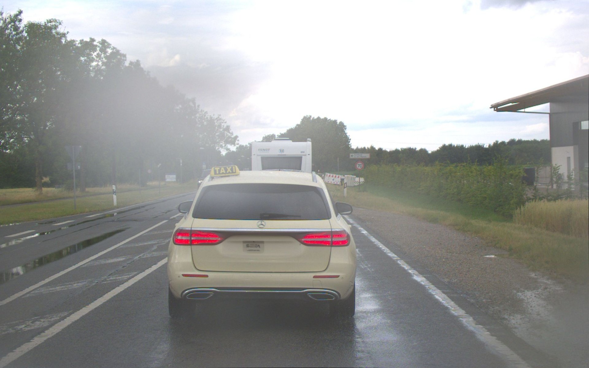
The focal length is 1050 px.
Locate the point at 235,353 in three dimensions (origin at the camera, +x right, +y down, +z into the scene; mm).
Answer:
(-481, 1458, 8925)

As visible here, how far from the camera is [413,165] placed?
2725 inches

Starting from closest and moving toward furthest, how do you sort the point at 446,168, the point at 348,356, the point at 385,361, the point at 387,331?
the point at 385,361
the point at 348,356
the point at 387,331
the point at 446,168

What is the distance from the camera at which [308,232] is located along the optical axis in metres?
9.36

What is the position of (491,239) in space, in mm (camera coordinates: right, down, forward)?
(4450, 1324, 23508)

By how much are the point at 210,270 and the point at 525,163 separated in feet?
90.0

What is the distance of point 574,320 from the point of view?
10736 millimetres

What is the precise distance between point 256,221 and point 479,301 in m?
4.19

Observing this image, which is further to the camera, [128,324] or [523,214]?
[523,214]

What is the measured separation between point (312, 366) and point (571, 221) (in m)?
19.7

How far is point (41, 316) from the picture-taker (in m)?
10.9

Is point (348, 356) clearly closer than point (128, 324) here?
Yes

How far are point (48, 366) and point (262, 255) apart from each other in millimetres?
2231

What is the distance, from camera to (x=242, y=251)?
30.8 ft

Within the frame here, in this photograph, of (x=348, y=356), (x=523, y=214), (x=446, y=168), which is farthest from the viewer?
(x=446, y=168)

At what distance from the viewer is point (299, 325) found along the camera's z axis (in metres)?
9.35

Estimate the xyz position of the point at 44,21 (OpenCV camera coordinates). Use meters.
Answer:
(-17.62, -11.23, 74.54)

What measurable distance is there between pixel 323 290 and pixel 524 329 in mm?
2223

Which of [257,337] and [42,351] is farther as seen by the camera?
[257,337]

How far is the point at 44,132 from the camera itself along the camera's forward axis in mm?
75632

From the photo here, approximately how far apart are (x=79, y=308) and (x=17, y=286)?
289 cm

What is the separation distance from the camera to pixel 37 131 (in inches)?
2548

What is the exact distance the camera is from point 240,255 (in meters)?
9.32
